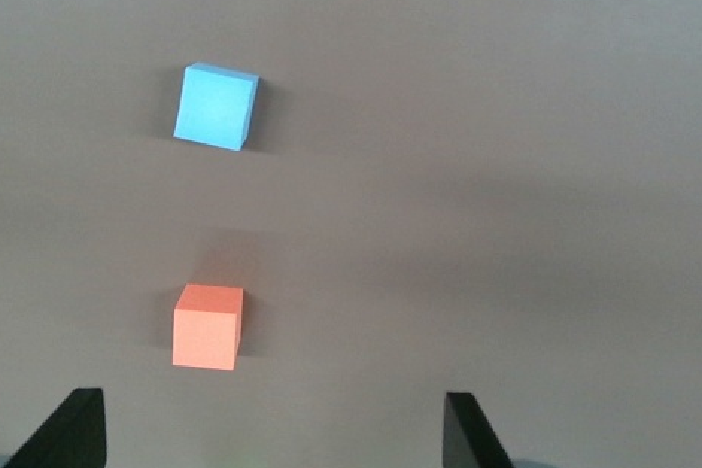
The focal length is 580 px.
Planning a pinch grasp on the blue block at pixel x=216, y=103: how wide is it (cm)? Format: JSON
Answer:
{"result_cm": 6.1}
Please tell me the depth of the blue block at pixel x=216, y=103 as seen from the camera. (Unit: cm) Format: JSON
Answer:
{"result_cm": 49.8}
